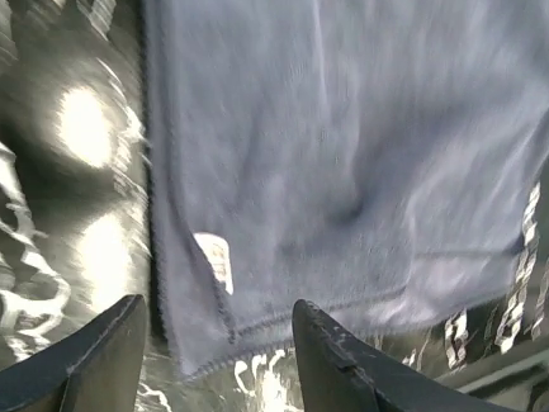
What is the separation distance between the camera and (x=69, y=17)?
7.49 inches

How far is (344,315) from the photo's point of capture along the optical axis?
0.286 metres

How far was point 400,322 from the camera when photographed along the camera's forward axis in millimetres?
332

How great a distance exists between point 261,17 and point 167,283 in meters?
0.131

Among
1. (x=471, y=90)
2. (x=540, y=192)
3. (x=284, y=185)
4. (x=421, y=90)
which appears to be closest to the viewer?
(x=284, y=185)

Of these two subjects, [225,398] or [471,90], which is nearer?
[225,398]

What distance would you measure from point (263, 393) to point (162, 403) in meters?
0.063

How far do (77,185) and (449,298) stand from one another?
0.265m

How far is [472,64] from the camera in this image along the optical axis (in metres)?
0.312

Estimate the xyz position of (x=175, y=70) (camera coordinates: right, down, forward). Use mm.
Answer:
(-43, -58, 215)

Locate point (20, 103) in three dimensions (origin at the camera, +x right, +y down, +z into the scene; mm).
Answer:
(-99, -40, 186)

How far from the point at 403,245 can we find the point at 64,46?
0.643ft

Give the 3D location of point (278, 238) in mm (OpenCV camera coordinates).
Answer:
(2, 18, 264)

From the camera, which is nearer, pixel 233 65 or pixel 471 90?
pixel 233 65

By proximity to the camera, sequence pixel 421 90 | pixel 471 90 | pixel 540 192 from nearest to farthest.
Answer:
pixel 421 90, pixel 471 90, pixel 540 192

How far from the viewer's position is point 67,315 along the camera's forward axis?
21.3cm

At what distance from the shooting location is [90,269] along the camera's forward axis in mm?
214

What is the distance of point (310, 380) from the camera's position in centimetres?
12.0

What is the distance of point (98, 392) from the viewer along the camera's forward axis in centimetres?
9.1

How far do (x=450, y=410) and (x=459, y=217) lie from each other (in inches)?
11.36

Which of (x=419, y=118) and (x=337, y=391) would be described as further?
(x=419, y=118)

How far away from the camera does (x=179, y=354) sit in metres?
0.231

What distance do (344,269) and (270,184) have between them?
0.065 meters
